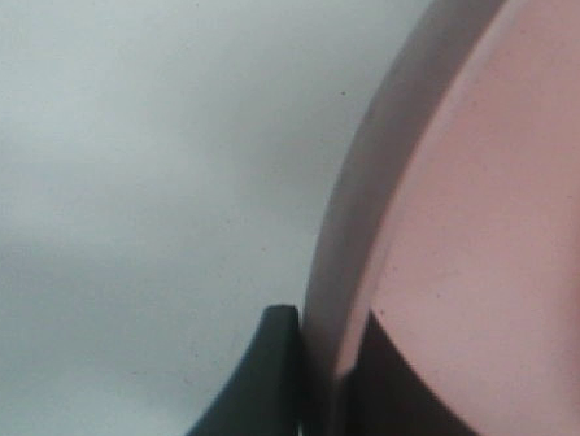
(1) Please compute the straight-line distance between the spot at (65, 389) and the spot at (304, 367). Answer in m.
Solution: 0.163 meters
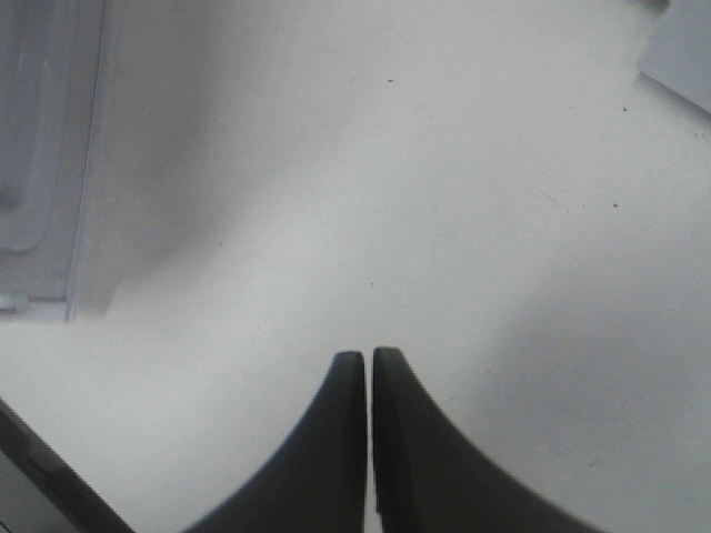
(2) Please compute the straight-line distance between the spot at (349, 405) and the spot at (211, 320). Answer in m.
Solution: 0.181 meters
